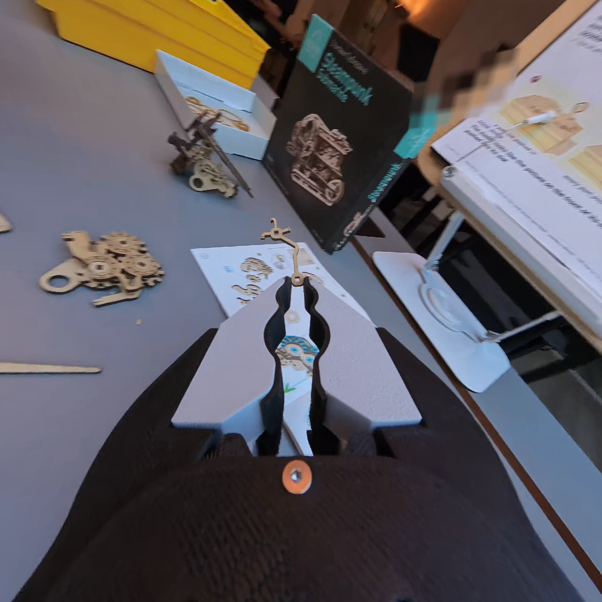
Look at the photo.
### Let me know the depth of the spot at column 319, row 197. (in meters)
Its depth is about 0.313 m.

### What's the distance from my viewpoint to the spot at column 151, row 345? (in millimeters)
160 mm or so.

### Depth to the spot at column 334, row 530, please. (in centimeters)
Roughly 4.3 cm.

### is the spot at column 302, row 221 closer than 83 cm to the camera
yes

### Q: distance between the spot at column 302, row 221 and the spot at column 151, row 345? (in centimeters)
Approximately 24.7 cm.

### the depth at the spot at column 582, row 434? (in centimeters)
About 202.0 cm.

